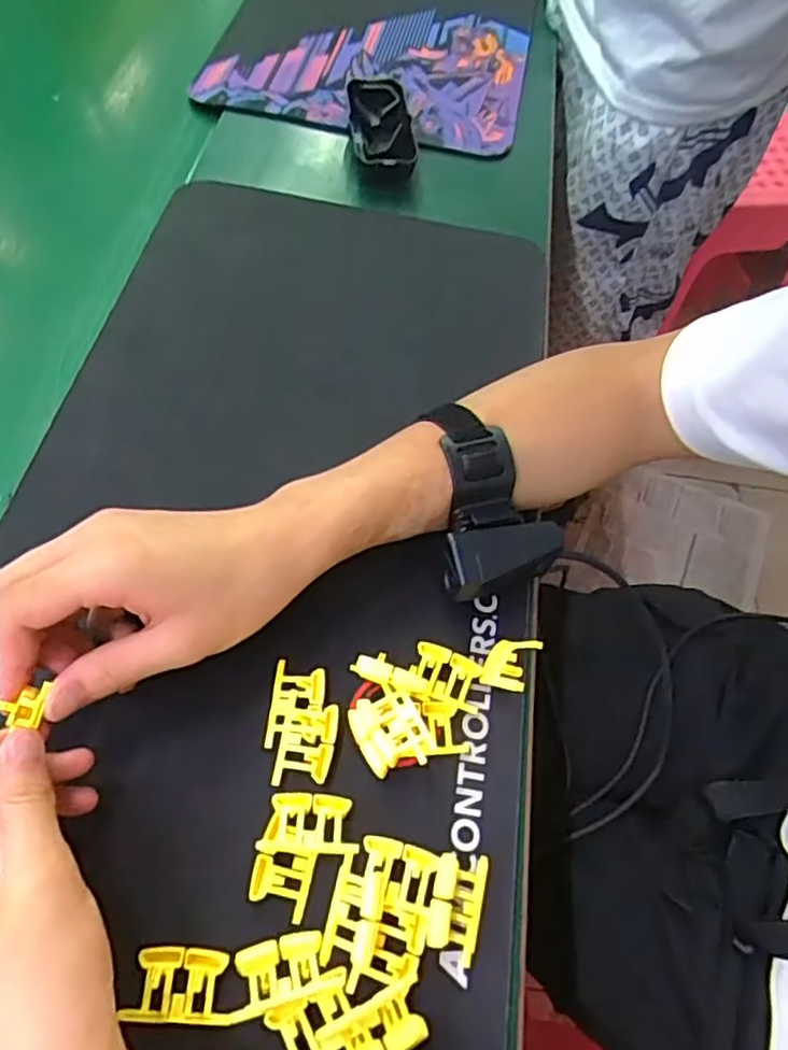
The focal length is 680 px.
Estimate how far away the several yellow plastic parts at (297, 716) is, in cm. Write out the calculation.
Endpoints: (296, 675), (278, 787)
Physical span ≈ 5.6 cm
Span in the image = √((296 − 278)² + (787 − 675)²) = 113 px
Depth = focal length × physical span ÷ span in the image = 680 × 5.6 ÷ 113 = 33.7 cm
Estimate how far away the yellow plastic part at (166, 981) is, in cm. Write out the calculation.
Endpoints: (118, 1014), (213, 1013)
Physical span ≈ 3.9 cm
Span in the image = √((213 − 118)² + (1014 − 1013)²) = 95 px
Depth = focal length × physical span ÷ span in the image = 680 × 3.9 ÷ 95 = 27.9 cm
